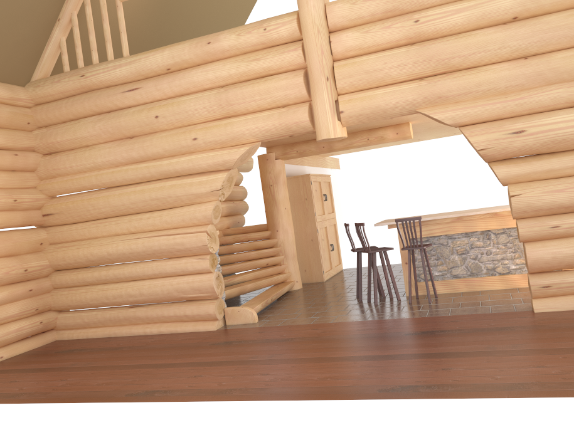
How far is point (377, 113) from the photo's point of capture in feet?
25.0

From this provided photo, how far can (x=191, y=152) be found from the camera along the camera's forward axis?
8.63m

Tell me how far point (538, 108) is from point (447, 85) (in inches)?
45.1

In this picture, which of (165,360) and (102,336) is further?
(102,336)

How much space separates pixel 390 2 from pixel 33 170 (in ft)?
20.9

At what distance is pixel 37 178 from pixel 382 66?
6.10 meters

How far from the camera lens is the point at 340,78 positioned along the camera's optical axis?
7.73 m

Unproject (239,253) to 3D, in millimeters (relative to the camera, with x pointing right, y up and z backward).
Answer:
(-961, -788, -11330)

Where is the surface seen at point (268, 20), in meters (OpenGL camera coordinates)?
(-0.27, 2.83, -8.11)

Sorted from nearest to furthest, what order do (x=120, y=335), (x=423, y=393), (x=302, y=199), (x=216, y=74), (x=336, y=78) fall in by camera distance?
1. (x=423, y=393)
2. (x=336, y=78)
3. (x=216, y=74)
4. (x=120, y=335)
5. (x=302, y=199)

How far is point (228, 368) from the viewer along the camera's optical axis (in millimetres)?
6264

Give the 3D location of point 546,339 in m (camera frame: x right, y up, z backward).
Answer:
(2.68, -1.29, -5.79)

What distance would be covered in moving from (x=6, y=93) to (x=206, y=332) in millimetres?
5088

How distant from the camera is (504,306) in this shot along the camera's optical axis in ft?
24.7

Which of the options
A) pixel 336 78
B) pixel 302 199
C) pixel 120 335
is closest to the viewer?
pixel 336 78

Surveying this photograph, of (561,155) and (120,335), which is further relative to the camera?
(120,335)

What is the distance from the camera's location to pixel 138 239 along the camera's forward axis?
29.0 feet

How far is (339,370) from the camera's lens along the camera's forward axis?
567 cm

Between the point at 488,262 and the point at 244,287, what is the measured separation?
13.5 ft

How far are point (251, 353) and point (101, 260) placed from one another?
362cm

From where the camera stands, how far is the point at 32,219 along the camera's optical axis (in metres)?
9.37

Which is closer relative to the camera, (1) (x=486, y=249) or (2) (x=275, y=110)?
(2) (x=275, y=110)

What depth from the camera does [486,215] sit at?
874 centimetres
